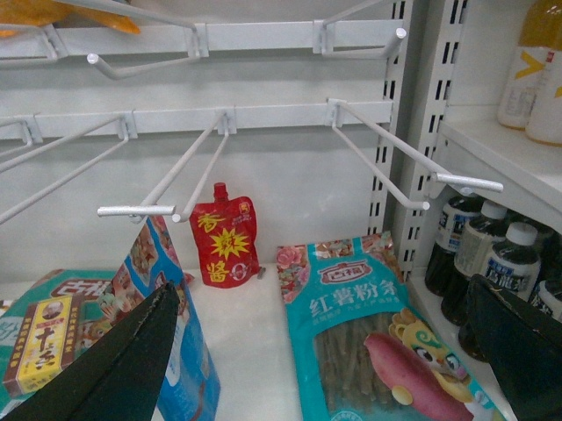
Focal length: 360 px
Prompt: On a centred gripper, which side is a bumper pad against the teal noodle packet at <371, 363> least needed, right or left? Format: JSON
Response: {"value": "left"}

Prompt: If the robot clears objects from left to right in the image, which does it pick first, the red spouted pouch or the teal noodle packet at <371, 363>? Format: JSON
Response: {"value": "the red spouted pouch"}

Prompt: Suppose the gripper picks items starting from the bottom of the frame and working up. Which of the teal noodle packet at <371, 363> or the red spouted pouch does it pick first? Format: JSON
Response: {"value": "the teal noodle packet"}

